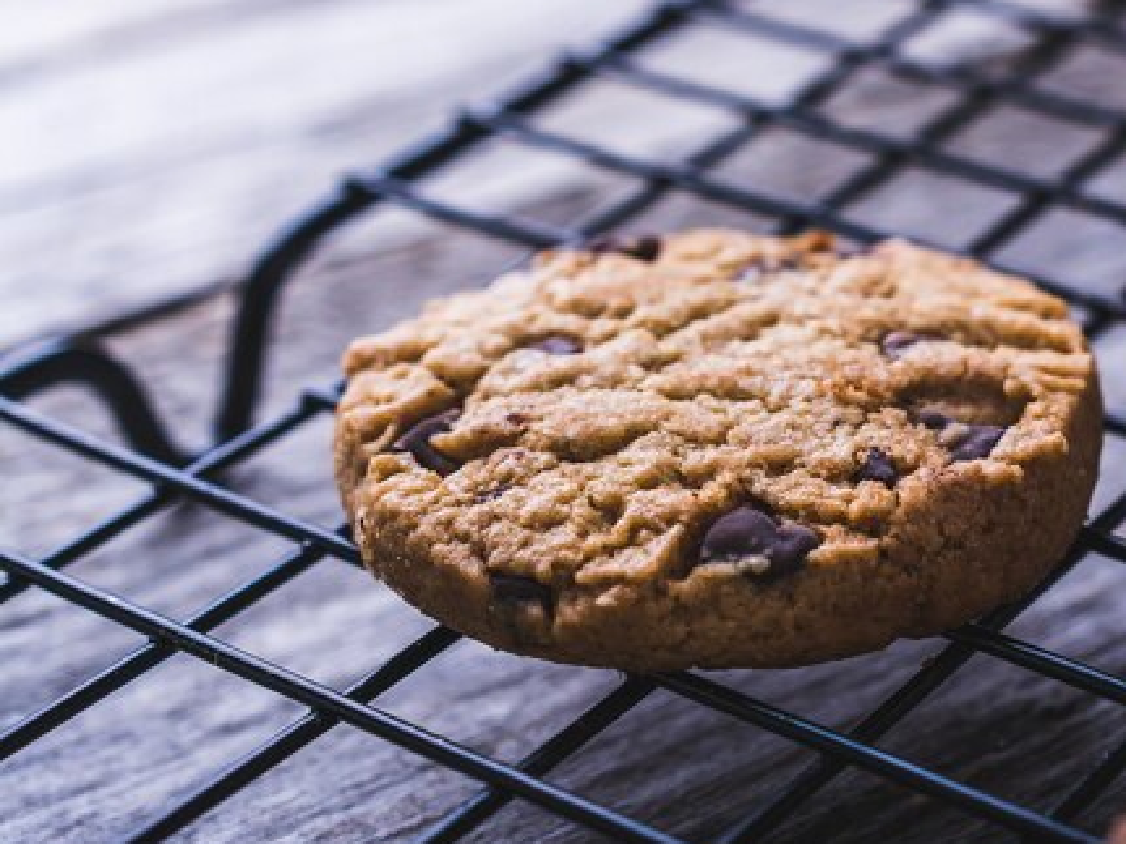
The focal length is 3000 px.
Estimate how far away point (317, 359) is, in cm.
33.7
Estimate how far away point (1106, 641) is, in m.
0.287
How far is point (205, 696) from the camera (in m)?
0.281
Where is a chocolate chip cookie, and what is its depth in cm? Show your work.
Pixel: (722, 450)
Opposite edges: (340, 471), (1098, 429)
Apparent span = √((1098 - 340)² + (471 - 429)²) = 759 px
Physical span ≈ 6.5 cm
Depth = focal length · physical span / apparent span = 3000 · 6.5 / 759 = 25.7 cm
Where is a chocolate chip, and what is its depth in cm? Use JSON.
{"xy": [758, 542], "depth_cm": 24.5}
